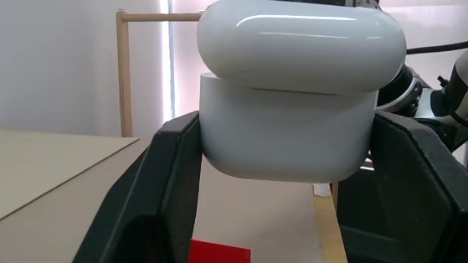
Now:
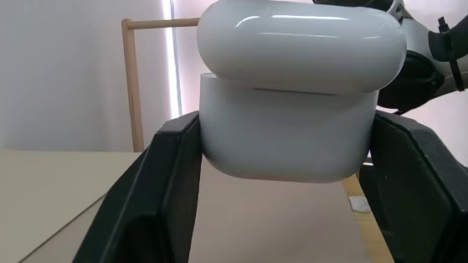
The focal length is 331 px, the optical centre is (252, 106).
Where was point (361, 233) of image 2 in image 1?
[316, 214]
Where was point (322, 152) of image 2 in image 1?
moved
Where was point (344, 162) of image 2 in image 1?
on the gripper
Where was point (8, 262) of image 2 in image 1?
out of view
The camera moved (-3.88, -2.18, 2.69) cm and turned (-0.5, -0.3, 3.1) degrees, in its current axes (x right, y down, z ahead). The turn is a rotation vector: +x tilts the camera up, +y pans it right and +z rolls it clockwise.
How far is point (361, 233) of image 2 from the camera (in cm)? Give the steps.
Same point in image 1: (316, 214)
Lens distortion: small
Without the rotation = (316, 214) rotated by (0.5, 0.3, -3.1) degrees = (323, 207)
Parallax in x = 323 - 361 = -38 px
Pixels from centre = 323 - 252 = 71 px
Depth = (focal length * move right - pixels from centre * move ahead) / parallax = (331 * (-3.88) - 71 * 2.69) / (-38) = (-1284.28 - 190.99) / (-38) = -1475.27 / (-38) = 38.8 cm
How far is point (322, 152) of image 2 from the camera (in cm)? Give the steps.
Same point in image 1: it moved, so can't triangulate
Depth by eye: about 9.1 cm
